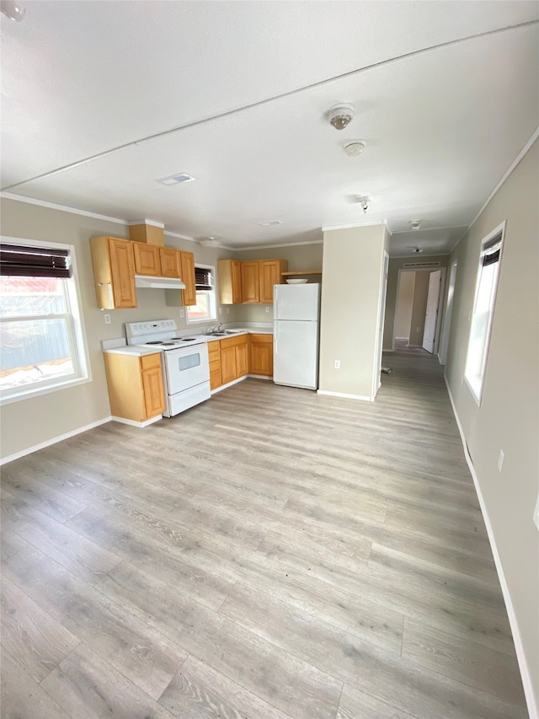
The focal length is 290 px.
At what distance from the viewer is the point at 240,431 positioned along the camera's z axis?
3.36 metres

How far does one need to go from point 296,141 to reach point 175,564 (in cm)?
266

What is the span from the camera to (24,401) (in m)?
2.84

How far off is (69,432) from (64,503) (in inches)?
49.9

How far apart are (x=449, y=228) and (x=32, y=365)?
557cm

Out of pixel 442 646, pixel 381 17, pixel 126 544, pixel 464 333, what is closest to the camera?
pixel 381 17

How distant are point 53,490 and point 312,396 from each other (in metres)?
3.32

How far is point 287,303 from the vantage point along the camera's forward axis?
15.3 ft

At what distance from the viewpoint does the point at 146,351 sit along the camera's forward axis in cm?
345

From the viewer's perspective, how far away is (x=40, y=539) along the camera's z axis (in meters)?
1.90

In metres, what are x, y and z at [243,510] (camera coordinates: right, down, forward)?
(-0.19, 1.12, 2.12)

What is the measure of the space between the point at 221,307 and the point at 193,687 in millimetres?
5102

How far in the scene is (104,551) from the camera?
180cm

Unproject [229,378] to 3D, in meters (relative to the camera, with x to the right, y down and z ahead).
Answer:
(-0.71, 0.34, 5.08)

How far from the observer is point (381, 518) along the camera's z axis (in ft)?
6.68

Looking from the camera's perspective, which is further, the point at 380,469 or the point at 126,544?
the point at 380,469

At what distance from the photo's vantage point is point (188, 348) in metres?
3.89

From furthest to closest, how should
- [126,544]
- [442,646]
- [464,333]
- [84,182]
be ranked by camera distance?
[464,333] → [84,182] → [126,544] → [442,646]

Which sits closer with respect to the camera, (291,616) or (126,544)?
(291,616)

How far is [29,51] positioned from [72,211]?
2.35 metres

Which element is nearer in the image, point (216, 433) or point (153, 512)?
point (153, 512)

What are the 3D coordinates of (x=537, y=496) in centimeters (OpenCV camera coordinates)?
(117, 59, 125)

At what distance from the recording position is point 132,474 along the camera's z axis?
8.43ft
